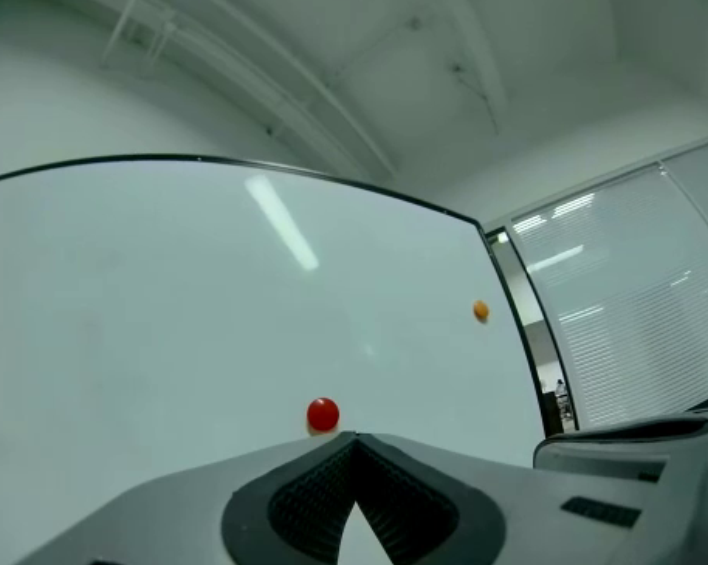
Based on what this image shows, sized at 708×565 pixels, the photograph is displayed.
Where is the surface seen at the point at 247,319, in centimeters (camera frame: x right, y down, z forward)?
(-10.6, 3.5, 21.7)

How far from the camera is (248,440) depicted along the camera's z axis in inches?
6.23

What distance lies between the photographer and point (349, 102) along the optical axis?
1.873 m

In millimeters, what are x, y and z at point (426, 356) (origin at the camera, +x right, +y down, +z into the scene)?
(88, 88, 264)

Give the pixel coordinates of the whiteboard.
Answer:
[132, 328]

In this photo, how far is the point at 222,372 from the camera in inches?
7.15

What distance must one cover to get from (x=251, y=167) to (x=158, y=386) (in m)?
0.328

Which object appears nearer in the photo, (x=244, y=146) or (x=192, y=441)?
(x=192, y=441)

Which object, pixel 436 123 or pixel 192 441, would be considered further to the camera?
pixel 436 123

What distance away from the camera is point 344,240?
0.320 metres

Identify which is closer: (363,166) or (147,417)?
(147,417)

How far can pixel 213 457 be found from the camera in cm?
14.0

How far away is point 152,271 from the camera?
0.205 m

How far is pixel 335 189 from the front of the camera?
0.377m

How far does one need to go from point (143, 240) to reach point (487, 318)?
48.5cm

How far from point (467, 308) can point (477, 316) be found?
2.3cm

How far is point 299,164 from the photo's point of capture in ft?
6.816

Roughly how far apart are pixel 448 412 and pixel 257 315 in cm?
23.8

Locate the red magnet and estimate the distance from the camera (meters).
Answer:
[323, 415], 0.189 meters
